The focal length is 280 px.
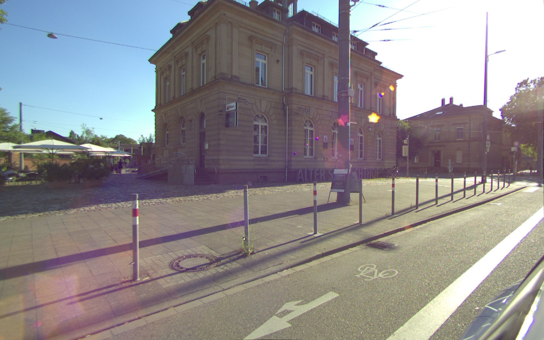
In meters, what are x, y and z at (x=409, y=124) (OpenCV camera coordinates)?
(24.67, -7.16, 49.08)

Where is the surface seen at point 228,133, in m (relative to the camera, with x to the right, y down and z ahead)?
(-2.34, -1.86, 16.58)

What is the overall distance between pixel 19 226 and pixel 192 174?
903 centimetres

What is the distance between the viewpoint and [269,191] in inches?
515

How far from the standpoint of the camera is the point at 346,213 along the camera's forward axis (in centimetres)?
823

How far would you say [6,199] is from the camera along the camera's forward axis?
1118cm

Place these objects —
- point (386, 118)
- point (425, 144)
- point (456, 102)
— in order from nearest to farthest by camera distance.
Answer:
point (386, 118) → point (425, 144) → point (456, 102)

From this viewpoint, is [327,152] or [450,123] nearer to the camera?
[327,152]

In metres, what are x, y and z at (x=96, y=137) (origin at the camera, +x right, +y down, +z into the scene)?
(-29.21, -4.76, 47.81)

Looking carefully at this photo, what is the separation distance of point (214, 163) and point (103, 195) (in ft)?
21.0

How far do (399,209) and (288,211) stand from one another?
367 cm

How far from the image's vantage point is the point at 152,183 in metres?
17.7

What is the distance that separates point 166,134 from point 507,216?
74.7 feet

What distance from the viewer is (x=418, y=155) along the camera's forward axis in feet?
177

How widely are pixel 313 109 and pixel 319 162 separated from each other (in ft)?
12.4

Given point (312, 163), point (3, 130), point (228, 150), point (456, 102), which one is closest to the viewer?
point (228, 150)

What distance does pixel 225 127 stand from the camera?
16.4 metres

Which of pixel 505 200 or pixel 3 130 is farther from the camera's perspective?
pixel 3 130

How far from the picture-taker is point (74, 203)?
32.0 ft

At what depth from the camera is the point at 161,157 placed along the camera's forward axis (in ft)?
79.1

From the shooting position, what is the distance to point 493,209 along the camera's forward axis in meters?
9.77

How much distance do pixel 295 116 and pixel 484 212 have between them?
1230cm

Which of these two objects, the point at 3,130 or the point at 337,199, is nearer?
the point at 337,199
